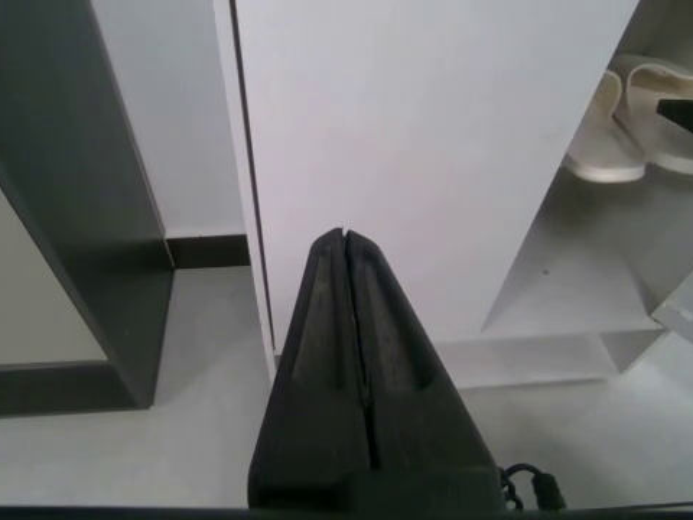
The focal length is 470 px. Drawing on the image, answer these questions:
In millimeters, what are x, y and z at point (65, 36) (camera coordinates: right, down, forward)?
(-290, -231, 461)

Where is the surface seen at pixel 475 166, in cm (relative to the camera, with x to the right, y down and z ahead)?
(11.0, -8.0, 41.5)

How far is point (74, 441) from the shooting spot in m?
0.61

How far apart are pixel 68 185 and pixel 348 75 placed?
1.016 ft

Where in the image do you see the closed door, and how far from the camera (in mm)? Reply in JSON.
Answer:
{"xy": [423, 130], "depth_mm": 380}

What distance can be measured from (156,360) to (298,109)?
49.7cm

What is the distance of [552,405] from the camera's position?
0.70 meters

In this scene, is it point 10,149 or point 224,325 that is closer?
point 10,149

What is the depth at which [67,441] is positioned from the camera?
609 millimetres

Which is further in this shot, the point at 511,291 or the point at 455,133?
the point at 511,291

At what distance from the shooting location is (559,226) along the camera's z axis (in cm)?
71.9

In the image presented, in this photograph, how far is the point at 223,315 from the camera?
760 mm

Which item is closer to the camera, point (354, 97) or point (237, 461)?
point (354, 97)

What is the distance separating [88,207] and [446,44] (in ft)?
1.30

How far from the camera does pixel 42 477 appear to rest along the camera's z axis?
579 millimetres

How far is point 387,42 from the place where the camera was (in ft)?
1.06

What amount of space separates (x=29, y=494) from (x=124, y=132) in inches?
19.36

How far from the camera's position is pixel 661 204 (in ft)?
2.02
